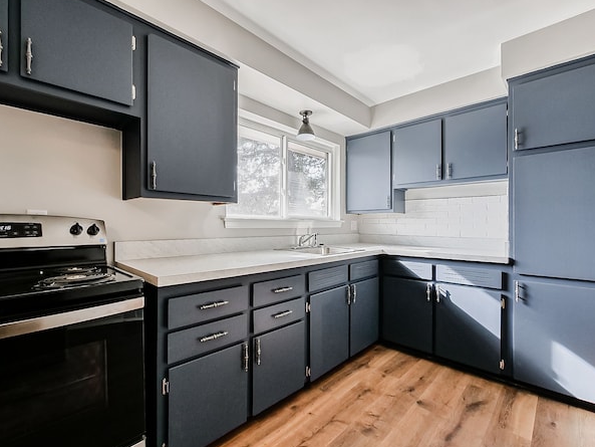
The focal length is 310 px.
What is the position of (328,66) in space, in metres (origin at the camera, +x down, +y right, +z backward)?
(-1.29, 0.26, -2.59)

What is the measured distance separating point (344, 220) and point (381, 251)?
35.4 inches

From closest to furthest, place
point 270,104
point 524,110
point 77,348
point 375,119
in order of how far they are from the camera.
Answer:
point 77,348 < point 524,110 < point 270,104 < point 375,119

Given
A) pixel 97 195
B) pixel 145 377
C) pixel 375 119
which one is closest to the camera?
pixel 145 377

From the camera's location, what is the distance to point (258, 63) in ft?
7.06

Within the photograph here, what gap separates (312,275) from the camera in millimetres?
2109

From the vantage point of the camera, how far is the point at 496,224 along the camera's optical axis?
2751 millimetres

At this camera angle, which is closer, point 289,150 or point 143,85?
point 143,85

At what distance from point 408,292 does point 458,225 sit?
886 millimetres

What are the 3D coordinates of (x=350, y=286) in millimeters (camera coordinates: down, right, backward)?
(503, 425, -2463)

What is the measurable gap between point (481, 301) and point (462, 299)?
131 mm

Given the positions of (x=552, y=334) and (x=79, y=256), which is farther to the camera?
(x=552, y=334)

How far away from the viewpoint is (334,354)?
7.56 ft

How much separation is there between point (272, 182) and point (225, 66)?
1.10 meters

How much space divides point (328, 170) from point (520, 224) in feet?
6.39

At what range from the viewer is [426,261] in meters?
2.56

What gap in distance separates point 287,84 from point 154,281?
1.72 metres

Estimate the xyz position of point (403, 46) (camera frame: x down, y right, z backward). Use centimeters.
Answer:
(-131, 79, -232)

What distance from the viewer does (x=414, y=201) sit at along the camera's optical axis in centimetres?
329

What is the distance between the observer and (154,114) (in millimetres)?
1676

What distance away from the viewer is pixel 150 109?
65.3 inches

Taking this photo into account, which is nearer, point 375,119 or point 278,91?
point 278,91

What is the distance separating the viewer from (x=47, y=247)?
1497mm
